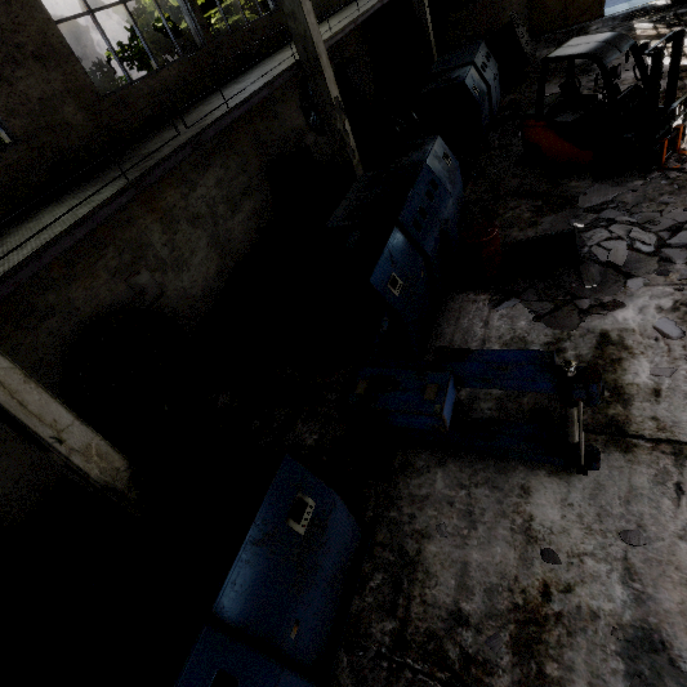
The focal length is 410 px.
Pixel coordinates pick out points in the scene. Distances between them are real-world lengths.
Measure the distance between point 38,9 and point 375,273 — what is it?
734cm

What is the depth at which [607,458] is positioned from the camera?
504cm

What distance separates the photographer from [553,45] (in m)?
16.3

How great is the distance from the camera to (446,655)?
4248 millimetres

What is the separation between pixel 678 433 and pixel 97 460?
6.68 meters

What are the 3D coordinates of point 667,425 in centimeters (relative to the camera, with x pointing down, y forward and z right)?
(92, 509, 370)

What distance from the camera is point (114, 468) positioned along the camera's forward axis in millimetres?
4982

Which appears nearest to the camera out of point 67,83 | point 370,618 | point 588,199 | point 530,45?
point 370,618

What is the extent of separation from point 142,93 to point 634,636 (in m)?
11.2

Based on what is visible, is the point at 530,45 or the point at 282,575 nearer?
the point at 282,575

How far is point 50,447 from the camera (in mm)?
4313

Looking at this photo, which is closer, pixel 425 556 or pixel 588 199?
pixel 425 556

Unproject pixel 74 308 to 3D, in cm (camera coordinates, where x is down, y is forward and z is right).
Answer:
(-65, 722, -495)

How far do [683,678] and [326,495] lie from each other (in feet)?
10.5

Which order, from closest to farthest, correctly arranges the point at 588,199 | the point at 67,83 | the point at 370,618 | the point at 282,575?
the point at 282,575, the point at 370,618, the point at 67,83, the point at 588,199

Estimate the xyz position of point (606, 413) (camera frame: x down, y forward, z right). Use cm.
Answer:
(83, 540, 323)

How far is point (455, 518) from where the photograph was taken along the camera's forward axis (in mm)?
5079

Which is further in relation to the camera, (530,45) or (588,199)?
(530,45)

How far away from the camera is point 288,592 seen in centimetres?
393

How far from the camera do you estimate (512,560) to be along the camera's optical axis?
463 centimetres

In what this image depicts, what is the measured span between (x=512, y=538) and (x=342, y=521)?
185 cm

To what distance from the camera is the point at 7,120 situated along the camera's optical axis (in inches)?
239

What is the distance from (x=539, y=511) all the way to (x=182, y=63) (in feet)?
36.4
